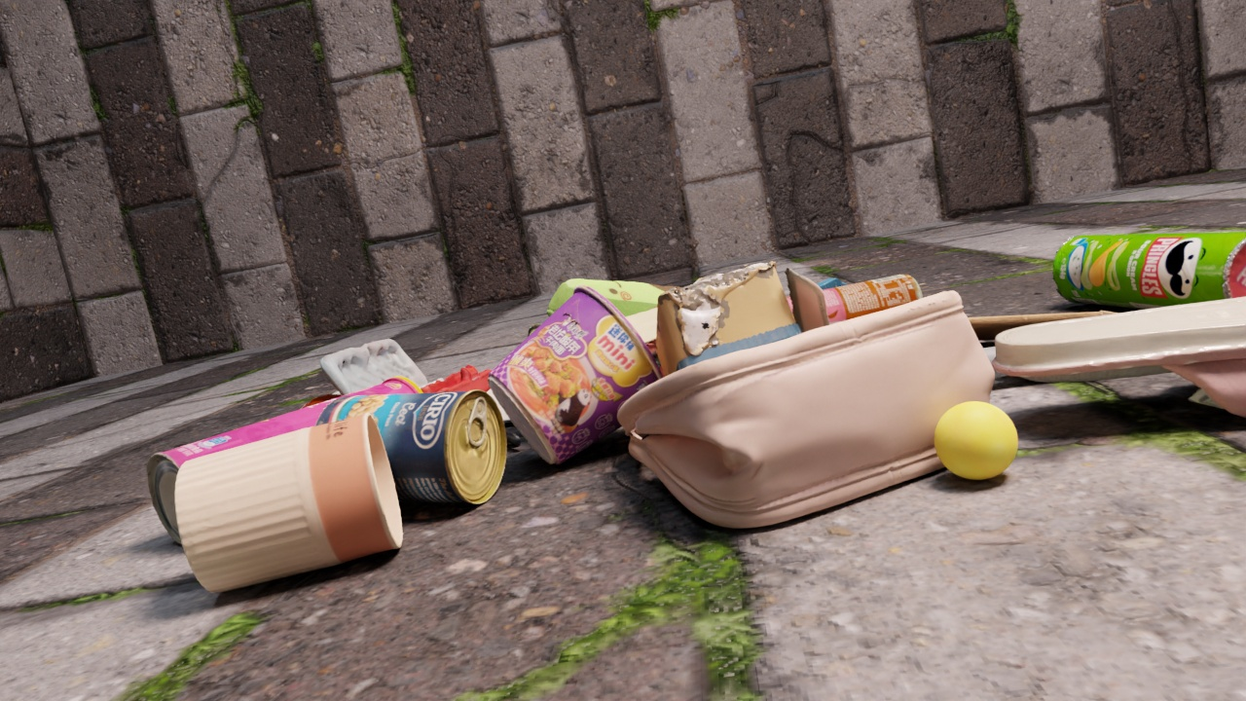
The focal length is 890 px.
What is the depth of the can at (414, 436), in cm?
60.8
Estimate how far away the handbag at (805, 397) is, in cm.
56.6
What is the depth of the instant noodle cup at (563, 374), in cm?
65.8
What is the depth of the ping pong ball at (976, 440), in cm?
45.9
